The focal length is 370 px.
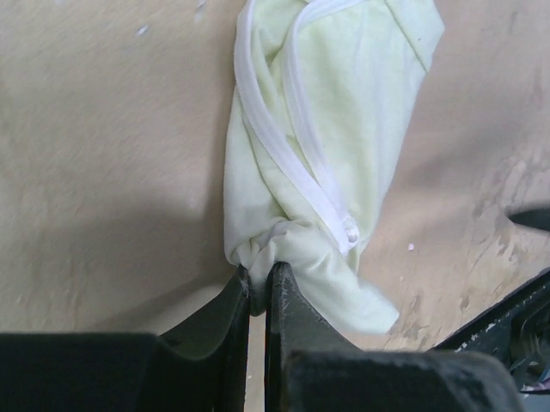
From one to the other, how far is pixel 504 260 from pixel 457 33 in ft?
0.691

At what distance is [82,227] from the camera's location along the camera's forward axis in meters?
0.121

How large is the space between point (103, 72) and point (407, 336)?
9.53 inches

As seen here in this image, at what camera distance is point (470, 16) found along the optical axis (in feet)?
0.686

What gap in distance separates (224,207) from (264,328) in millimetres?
66

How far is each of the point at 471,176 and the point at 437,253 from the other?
0.193 ft

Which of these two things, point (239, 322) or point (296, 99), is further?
point (296, 99)

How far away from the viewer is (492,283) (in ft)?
1.038

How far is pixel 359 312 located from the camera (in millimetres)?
157

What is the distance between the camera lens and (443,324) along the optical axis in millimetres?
282

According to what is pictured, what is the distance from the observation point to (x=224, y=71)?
5.33 inches

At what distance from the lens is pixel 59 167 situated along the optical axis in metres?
0.113

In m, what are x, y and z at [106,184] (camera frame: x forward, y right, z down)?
(0.122, -0.055, -0.007)

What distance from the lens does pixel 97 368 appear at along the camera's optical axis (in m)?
0.033

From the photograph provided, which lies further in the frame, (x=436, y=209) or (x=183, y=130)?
(x=436, y=209)

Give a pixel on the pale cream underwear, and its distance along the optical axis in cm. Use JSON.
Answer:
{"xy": [331, 112], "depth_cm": 16.0}

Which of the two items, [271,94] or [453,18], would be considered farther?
[453,18]

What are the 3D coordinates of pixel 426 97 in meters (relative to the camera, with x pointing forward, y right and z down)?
(0.204, 0.085, -0.061)
